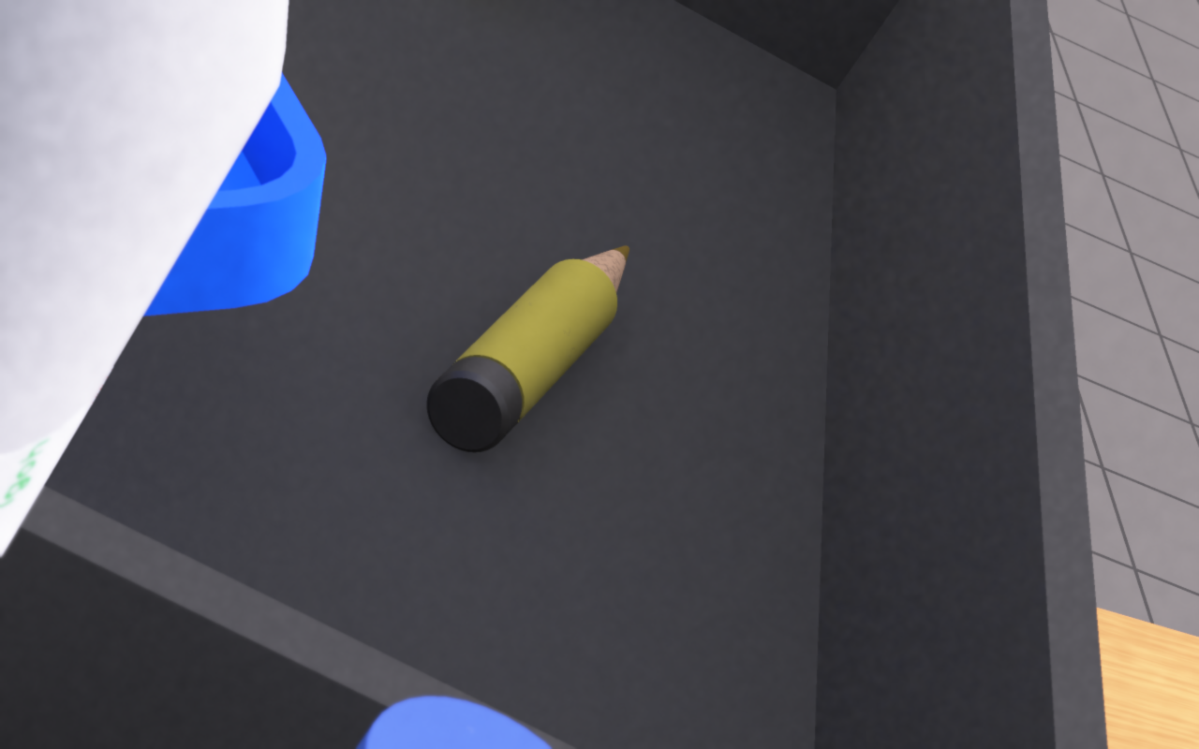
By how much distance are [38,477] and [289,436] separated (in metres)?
0.276

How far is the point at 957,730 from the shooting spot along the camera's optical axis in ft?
1.807

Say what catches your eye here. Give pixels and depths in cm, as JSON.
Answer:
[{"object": "marker", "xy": [525, 351], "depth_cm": 62.8}]

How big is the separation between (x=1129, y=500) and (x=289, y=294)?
0.704ft

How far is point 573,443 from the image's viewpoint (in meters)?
0.644

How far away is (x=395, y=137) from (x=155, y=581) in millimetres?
276

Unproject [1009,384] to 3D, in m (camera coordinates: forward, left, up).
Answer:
(0.608, -0.073, -0.002)

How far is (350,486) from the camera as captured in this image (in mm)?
596

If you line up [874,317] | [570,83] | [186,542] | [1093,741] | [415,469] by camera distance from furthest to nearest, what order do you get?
1. [570,83]
2. [874,317]
3. [415,469]
4. [186,542]
5. [1093,741]

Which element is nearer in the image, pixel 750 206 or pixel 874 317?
pixel 874 317

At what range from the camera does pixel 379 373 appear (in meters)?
0.628

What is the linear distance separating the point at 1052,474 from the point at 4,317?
1.021 ft

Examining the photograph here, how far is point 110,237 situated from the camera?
0.293 metres

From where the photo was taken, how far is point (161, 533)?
55.9cm

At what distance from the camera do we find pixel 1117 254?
2.764 feet

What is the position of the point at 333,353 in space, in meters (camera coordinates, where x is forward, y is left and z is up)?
(0.625, 0.049, 0.004)

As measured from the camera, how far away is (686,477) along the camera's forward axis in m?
0.655

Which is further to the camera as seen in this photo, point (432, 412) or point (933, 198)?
point (933, 198)
